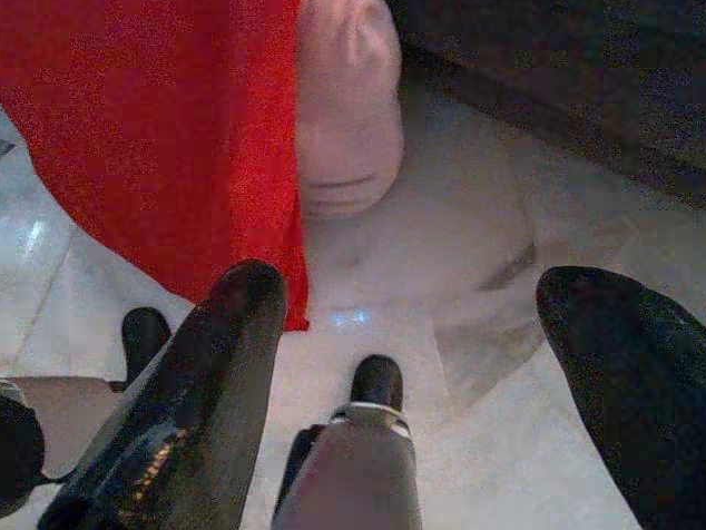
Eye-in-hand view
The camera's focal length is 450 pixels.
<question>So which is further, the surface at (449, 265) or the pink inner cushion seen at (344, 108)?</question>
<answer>the surface at (449, 265)</answer>
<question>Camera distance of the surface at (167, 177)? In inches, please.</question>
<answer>13.8 inches</answer>
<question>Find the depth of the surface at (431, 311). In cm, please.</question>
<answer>61.6 centimetres</answer>
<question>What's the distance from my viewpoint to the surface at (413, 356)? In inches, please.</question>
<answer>24.2 inches</answer>
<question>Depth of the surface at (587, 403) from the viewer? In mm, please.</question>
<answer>82 millimetres</answer>
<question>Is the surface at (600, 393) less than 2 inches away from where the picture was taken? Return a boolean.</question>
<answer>false</answer>
